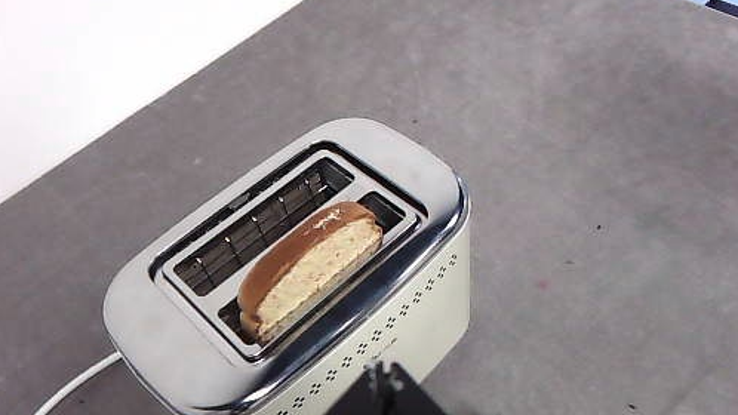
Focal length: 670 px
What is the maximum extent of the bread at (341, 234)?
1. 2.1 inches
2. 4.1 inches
2

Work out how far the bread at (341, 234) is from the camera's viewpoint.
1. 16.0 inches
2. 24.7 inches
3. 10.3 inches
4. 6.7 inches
1

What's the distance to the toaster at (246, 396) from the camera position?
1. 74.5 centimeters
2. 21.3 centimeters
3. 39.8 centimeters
3

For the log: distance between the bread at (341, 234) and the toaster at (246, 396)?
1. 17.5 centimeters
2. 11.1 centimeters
2

